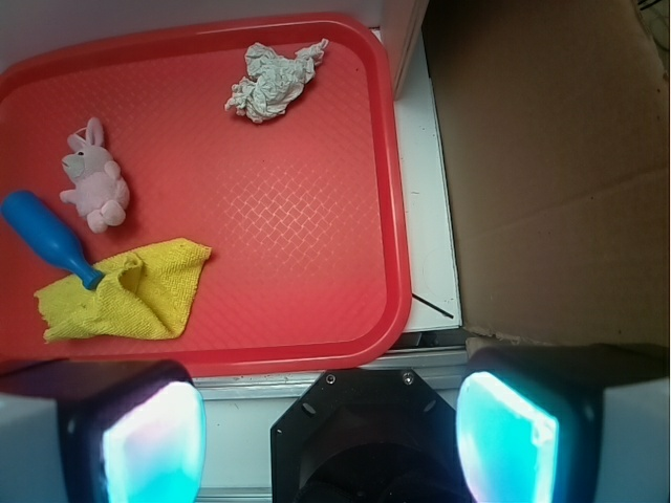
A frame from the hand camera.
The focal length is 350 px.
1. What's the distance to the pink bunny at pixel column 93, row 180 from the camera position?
26.7 cm.
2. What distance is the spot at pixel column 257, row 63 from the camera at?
28.7 cm.
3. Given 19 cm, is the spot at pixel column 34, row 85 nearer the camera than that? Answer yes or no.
No.
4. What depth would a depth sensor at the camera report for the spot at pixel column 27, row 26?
27.4 cm.
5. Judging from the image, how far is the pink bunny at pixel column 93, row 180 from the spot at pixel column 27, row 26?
17.3 cm.
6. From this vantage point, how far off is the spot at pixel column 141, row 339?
28.2 cm.
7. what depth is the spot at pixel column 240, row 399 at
28.1 cm.
